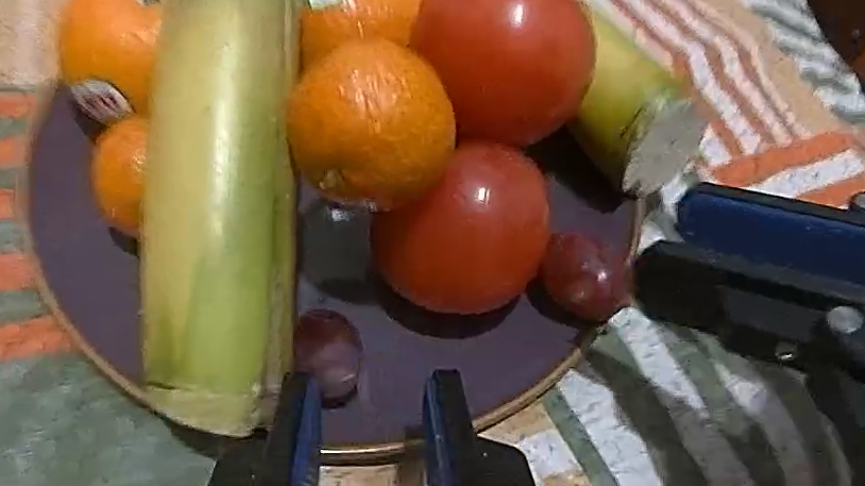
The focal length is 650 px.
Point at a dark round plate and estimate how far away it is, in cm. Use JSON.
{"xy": [508, 354], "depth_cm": 16.7}
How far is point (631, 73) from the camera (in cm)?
17.3
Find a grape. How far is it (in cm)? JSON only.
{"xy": [584, 277], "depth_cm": 16.4}
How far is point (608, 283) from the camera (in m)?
0.164
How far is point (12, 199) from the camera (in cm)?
18.1
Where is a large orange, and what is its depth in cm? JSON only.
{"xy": [372, 128], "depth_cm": 13.4}
